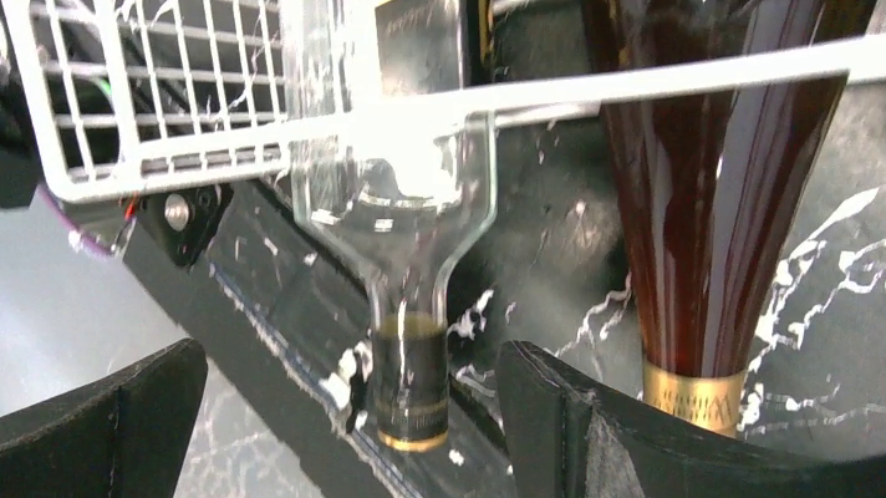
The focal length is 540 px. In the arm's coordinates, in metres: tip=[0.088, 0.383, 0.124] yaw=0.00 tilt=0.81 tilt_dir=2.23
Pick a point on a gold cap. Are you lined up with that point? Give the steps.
Gold cap: pixel (698, 399)
Spot straight below the gripper: (434, 307)
Error right in the picture ≈ 0.084 m
Error up in the picture ≈ -0.020 m
Picture right, in the arm's axes = (cos(yaw), sin(yaw)) = (cos(0.00), sin(0.00)) = (1.000, 0.000)
Picture up, in the arm's axes = (-sin(yaw), cos(yaw)) = (0.000, 1.000)
Move = error right × picture right + error up × picture up = 0.084 × (1.000, 0.000) + (-0.020) × (0.000, 1.000) = (0.084, -0.020) m
New position = tip + move = (0.088, 0.383) + (0.084, -0.020) = (0.172, 0.363) m
Distance to move = √(0.084² + (-0.020)²) = 0.086 m
Lined up (within 0.02 m)? 0.086 ≥ 0.02, so no
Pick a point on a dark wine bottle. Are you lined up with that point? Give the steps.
Dark wine bottle: pixel (713, 150)
Spot straight below the gripper: (434, 307)
Error right in the picture ≈ 0.078 m
Error up in the picture ≈ 0.055 m
Picture right, in the arm's axes = (cos(yaw), sin(yaw)) = (cos(0.00), sin(0.00)) = (1.000, 0.000)
Picture up, in the arm's axes = (-sin(yaw), cos(yaw)) = (0.000, 1.000)
Move = error right × picture right + error up × picture up = 0.078 × (1.000, 0.000) + 0.055 × (0.000, 1.000) = (0.078, 0.055) m
New position = tip + move = (0.088, 0.383) + (0.078, 0.055) = (0.166, 0.438) m
Distance to move = √(0.078² + 0.055²) = 0.095 m
Lined up (within 0.02 m)? 0.095 ≥ 0.02, so no
